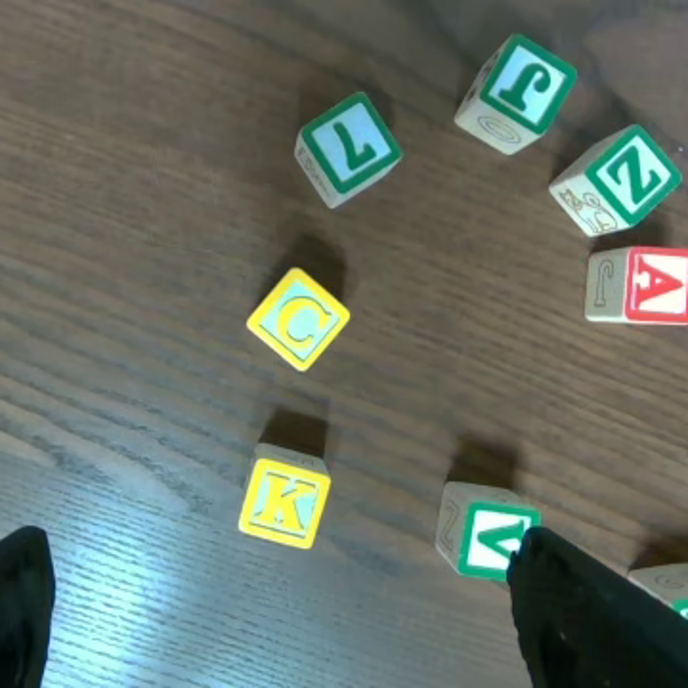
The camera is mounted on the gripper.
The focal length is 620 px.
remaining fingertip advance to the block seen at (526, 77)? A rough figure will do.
190 mm
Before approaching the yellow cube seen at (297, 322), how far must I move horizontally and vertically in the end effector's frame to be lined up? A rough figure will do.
7 mm right / 25 mm down
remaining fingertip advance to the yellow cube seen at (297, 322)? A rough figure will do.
148 mm
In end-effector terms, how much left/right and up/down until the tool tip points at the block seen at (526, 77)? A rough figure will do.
96 mm right / 60 mm up
